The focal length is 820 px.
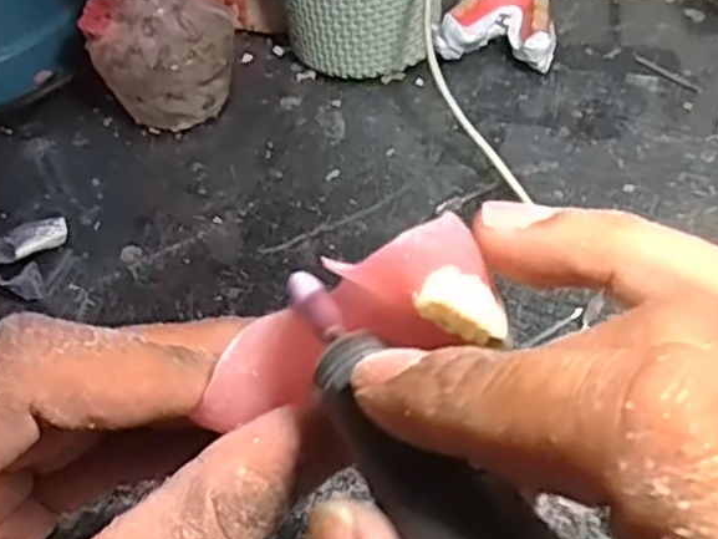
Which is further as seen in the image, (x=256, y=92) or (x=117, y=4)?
(x=256, y=92)

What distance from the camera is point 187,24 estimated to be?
41.4 cm

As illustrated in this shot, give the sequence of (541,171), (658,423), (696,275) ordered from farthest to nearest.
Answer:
(541,171), (696,275), (658,423)

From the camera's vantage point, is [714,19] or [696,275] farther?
[714,19]

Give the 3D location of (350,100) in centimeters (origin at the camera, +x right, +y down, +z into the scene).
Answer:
(-0.5, -9.3, 45.3)

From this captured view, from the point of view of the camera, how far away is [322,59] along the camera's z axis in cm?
45.5

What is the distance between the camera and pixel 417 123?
1.416 feet

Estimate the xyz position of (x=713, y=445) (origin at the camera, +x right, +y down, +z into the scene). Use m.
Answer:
(0.037, 0.018, 0.085)

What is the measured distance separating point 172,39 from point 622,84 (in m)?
0.236

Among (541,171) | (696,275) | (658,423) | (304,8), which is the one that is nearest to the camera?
(658,423)

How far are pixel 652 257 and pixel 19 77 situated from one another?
0.426m

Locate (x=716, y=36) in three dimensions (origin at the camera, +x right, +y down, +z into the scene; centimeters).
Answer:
(20.1, -13.1, 46.1)

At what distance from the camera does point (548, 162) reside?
0.398m

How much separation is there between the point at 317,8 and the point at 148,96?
10.1 centimetres

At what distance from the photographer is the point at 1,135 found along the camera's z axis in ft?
1.504

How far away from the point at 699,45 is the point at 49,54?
1.218 feet

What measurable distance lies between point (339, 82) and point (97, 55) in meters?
0.130

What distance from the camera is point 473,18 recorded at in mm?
456

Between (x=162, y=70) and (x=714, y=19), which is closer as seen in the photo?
(x=162, y=70)

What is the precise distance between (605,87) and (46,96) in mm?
313

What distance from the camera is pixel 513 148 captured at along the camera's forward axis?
1.339 feet

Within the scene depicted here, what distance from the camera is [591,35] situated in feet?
1.548

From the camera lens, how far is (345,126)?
436mm
